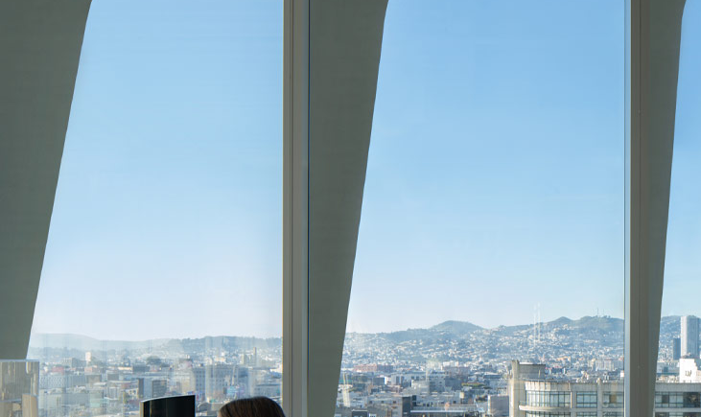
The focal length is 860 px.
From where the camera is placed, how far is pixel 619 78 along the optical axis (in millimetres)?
4552

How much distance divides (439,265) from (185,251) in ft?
4.58

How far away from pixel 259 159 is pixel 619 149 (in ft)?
6.44

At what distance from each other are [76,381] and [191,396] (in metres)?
1.09

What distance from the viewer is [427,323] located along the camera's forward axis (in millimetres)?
4590

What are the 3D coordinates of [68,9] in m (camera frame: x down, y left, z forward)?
(-1.10, 1.54, 5.07)

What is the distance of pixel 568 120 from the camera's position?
458cm

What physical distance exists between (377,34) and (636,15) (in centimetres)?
140

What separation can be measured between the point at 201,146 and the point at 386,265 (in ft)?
3.96

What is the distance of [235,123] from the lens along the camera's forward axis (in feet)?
15.8

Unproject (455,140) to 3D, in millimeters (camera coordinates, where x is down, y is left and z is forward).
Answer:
(-370, -575, 4652)

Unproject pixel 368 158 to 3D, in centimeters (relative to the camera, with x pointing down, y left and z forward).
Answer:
(-27, -11, 470)

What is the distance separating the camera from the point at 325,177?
472 cm

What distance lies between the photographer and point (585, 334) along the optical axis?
4469 millimetres

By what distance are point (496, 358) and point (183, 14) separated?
8.36ft

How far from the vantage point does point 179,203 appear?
4859mm

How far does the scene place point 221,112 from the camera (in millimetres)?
4849

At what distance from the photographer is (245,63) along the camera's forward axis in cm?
484
